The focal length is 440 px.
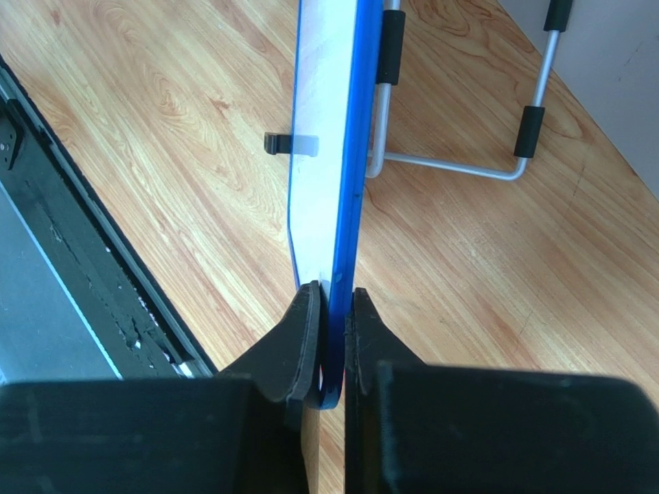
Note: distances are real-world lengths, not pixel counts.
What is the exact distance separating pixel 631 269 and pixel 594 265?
17mm

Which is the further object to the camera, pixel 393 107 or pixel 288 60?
pixel 288 60

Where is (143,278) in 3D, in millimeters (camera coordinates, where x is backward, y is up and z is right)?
(-482, -35, -202)

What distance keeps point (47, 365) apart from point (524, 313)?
69.1cm

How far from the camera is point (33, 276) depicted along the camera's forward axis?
62.7 cm

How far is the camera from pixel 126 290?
0.50 metres

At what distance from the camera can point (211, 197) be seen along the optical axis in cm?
39.4

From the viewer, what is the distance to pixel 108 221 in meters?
0.50

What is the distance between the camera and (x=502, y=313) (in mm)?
270

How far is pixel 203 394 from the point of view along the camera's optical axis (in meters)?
0.03

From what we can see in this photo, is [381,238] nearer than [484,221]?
No

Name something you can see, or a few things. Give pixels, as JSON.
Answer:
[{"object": "wire stand", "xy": [455, 165]}]

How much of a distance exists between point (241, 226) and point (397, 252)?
0.478 ft

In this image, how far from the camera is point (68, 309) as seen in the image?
58.7 cm

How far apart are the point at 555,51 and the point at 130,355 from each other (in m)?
0.51

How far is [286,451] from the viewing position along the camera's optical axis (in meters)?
0.06

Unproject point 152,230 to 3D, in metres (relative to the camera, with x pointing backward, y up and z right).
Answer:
(-0.454, 0.017, -0.181)

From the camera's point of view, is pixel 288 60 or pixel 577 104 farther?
pixel 288 60
